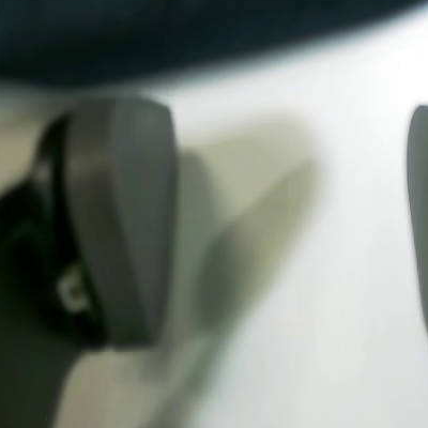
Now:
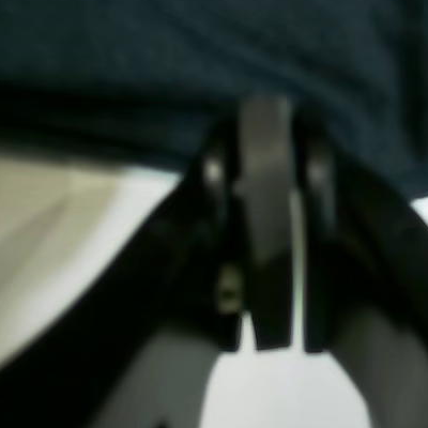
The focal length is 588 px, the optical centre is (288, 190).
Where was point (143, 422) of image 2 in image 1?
on the gripper
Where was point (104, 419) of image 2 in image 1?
on the gripper
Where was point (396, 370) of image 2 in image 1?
on the gripper
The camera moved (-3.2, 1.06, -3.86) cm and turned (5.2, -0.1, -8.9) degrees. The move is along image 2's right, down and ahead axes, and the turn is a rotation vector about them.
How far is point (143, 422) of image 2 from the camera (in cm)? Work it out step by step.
In image 1: it moves with the camera, so can't triangulate
Depth ~ 6.5 cm
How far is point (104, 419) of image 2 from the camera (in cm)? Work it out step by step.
In image 1: it moves with the camera, so can't triangulate
Depth ~ 5.5 cm
